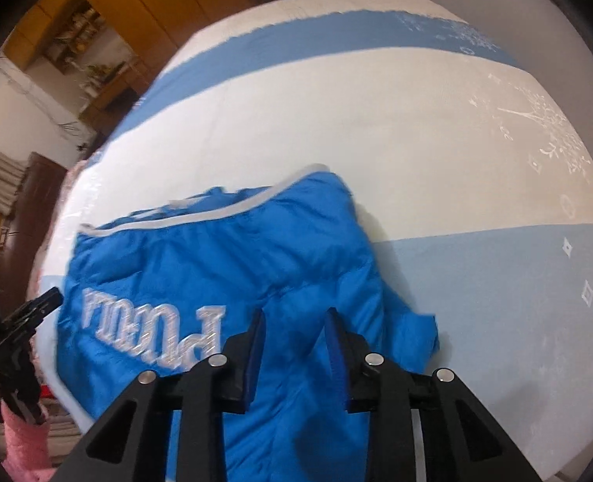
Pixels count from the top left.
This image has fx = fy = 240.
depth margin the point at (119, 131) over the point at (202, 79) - 80 mm.
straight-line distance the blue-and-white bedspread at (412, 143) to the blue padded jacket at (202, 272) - 224 mm.
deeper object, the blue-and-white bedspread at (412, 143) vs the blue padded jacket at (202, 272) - The blue-and-white bedspread.
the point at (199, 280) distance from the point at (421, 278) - 165 mm.
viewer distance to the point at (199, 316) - 153 mm.
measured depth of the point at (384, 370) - 68 mm.
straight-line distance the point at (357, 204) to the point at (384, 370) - 150 mm.
